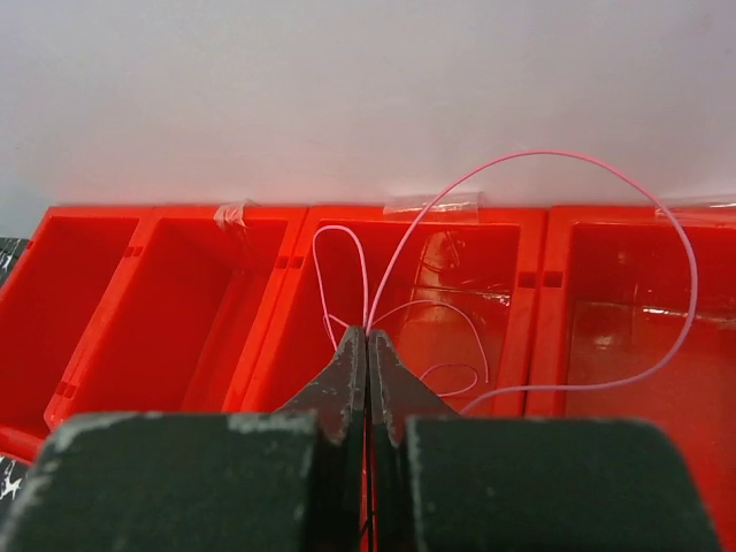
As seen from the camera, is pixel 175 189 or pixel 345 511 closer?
pixel 345 511

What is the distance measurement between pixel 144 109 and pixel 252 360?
126 millimetres

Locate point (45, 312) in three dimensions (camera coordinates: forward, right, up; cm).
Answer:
(33.6, -24.7, -2.4)

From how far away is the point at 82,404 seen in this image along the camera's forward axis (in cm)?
24.9

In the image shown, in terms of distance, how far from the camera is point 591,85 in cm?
13.9

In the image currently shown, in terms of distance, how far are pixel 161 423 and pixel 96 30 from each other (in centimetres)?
19.1

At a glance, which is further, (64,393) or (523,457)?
(64,393)

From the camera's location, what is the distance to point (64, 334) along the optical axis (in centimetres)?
34.7

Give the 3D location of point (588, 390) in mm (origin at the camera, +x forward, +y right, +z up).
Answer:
(218, 105, -53)

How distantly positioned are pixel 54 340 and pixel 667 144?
1.325 ft

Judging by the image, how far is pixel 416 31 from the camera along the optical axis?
0.14 metres

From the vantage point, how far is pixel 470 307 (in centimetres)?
25.7

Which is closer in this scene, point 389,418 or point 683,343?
point 389,418

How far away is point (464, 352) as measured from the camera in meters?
0.25

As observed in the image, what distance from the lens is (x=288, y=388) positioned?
21.6 cm

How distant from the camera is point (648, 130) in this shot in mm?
149

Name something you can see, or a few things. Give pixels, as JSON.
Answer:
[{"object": "thin pink cable", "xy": [542, 152]}]

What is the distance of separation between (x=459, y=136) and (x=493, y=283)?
95 mm
